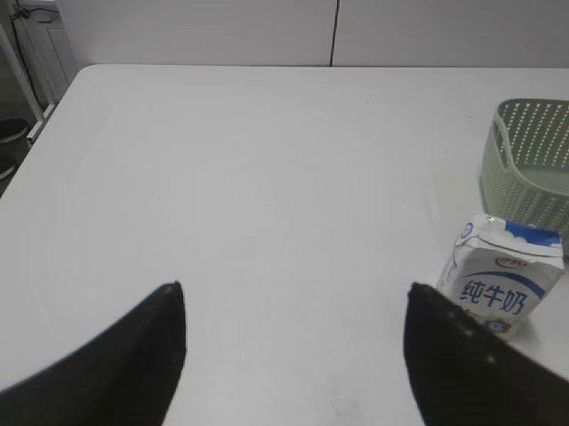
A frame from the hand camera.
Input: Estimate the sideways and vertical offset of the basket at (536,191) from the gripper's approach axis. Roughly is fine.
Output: 22 centimetres to the right, then 6 centimetres down
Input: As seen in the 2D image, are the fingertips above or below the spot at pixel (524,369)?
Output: above
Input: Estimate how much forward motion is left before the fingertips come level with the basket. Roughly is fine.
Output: 27 centimetres
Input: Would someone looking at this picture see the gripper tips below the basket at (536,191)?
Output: yes
